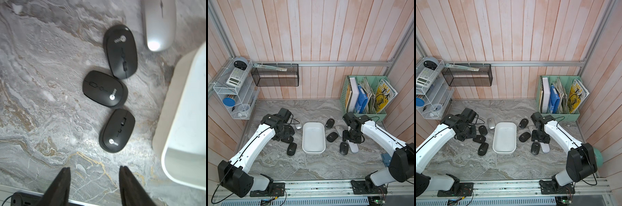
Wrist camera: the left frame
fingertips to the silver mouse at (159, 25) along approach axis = 19cm
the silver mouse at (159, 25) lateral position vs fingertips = Right: 12cm
